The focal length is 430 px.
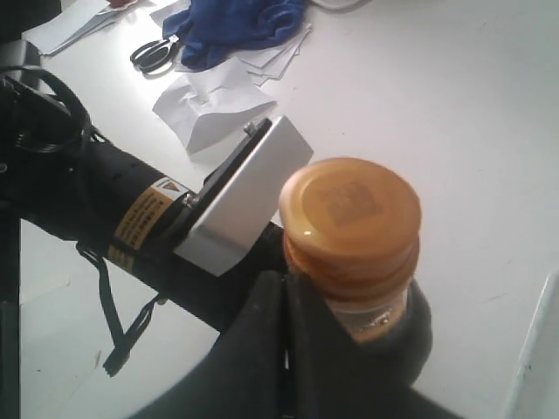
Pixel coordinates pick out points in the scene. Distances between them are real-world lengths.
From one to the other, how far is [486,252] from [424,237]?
0.049 meters

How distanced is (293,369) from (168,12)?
0.740 metres

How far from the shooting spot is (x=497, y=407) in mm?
295

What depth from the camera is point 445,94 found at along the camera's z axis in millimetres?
489

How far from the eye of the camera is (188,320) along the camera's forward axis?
0.378m

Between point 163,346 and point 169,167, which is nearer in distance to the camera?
point 163,346

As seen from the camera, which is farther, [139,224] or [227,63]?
[227,63]

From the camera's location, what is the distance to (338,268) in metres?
0.116

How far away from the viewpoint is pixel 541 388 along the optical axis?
29.7cm

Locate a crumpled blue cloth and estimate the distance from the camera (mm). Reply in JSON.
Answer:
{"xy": [240, 21], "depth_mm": 635}

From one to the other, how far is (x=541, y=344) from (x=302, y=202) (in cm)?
28.4

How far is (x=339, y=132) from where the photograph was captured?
0.482 metres

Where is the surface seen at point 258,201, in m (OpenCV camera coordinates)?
(-0.008, 0.004, 0.179)

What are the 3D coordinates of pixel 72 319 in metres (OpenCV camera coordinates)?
(-0.191, 0.120, 0.403)

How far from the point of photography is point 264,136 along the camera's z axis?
7.53 inches

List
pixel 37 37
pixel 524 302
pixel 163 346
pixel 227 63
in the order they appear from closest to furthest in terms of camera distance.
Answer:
1. pixel 524 302
2. pixel 163 346
3. pixel 227 63
4. pixel 37 37

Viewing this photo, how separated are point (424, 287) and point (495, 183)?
0.426ft

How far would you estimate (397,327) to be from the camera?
0.536ft
